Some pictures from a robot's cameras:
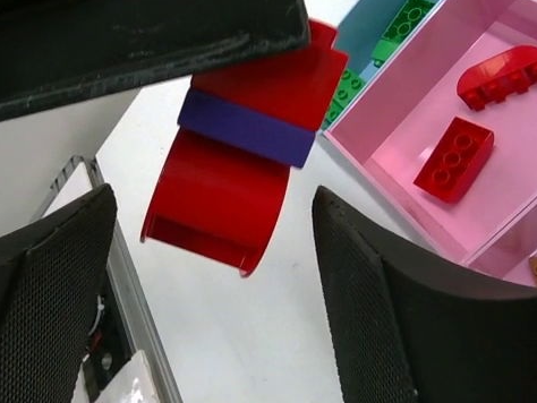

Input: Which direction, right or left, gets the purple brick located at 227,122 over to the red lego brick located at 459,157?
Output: Right
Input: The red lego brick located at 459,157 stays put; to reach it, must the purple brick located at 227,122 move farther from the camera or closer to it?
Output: Farther
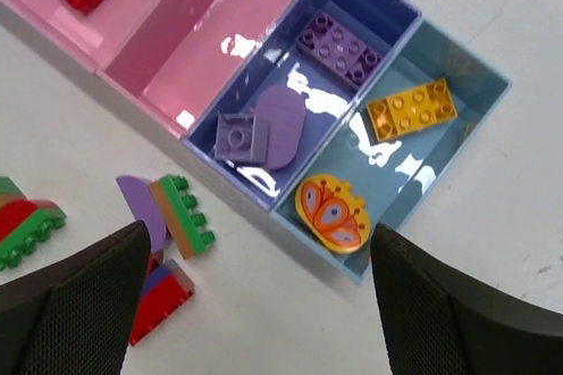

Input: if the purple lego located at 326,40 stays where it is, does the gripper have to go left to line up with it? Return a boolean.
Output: False
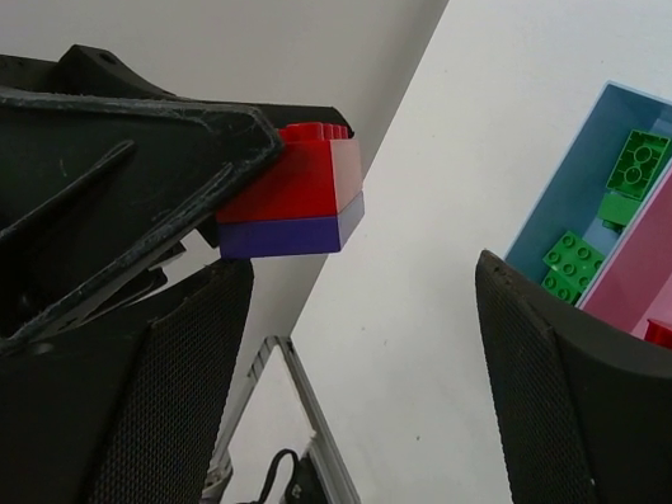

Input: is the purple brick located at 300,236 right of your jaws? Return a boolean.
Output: False
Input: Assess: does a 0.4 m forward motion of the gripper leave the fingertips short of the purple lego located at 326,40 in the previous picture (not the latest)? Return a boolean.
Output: False
